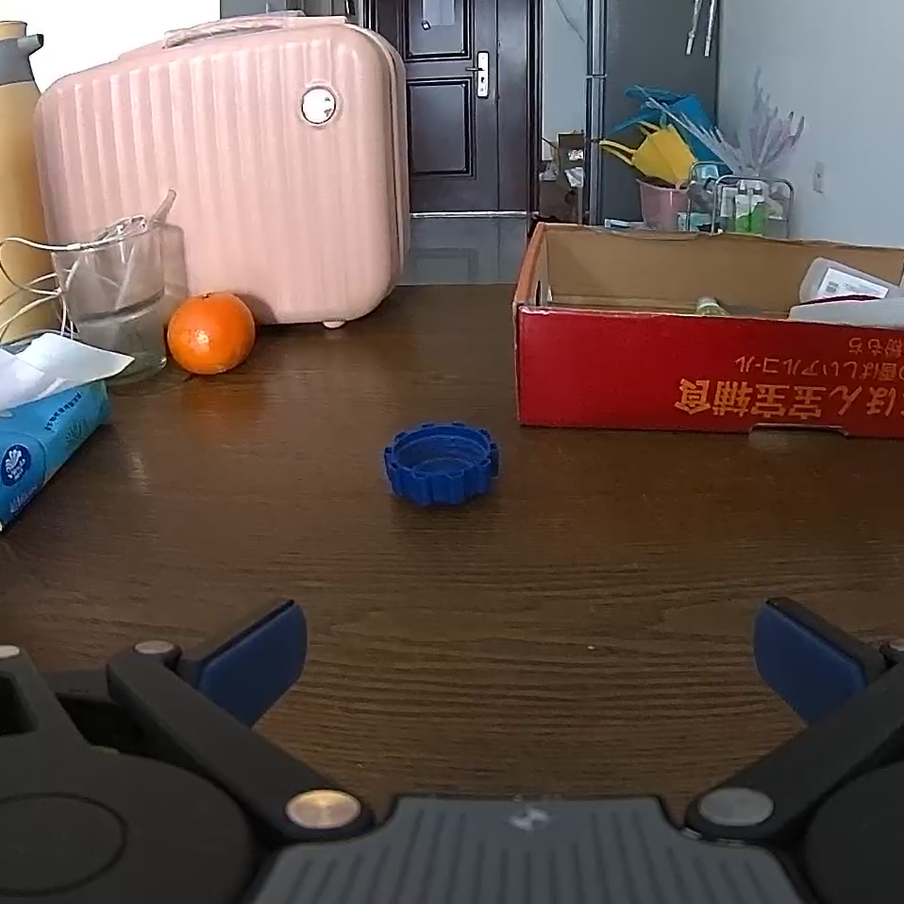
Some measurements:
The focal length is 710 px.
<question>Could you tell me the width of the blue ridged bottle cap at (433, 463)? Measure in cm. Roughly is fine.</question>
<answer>5 cm</answer>
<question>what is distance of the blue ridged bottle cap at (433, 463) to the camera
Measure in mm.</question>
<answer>338 mm</answer>
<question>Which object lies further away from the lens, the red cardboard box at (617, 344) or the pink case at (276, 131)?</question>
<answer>the pink case</answer>
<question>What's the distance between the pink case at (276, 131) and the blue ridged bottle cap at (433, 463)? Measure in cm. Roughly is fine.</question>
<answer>28 cm</answer>
